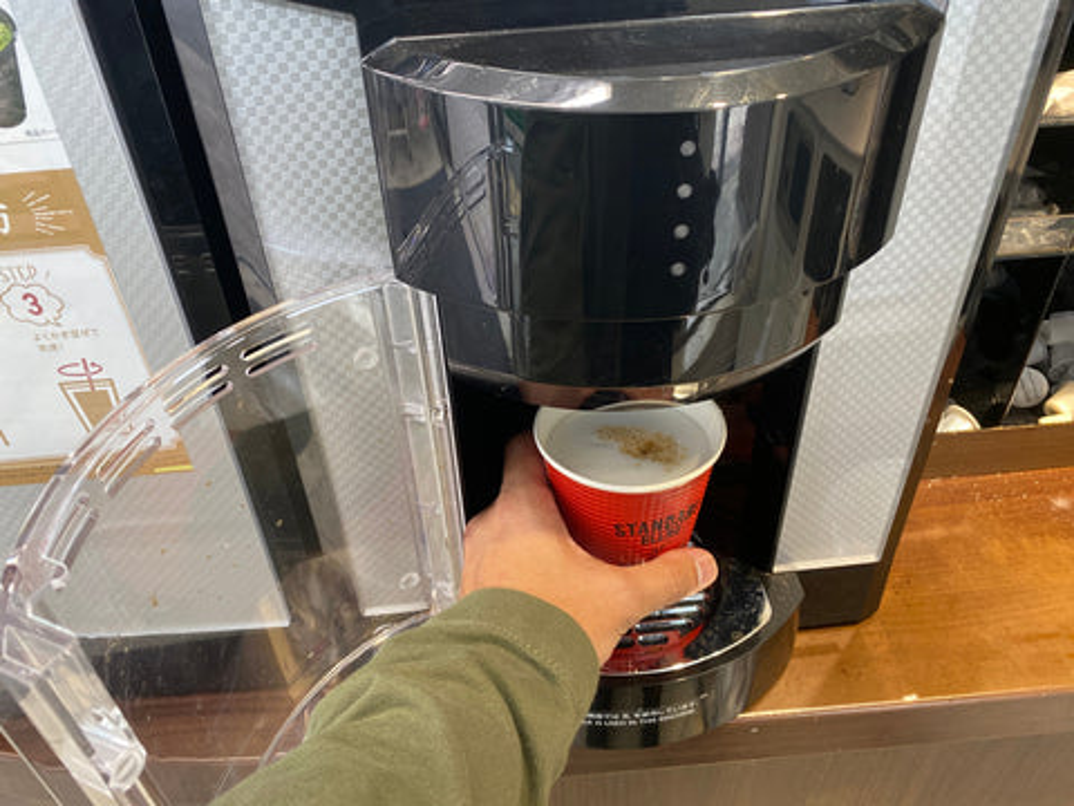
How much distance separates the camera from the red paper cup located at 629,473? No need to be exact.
60 cm
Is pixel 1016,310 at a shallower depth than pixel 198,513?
no
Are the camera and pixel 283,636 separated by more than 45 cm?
yes
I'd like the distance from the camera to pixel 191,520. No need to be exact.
63 cm
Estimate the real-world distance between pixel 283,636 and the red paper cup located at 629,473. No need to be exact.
21 cm
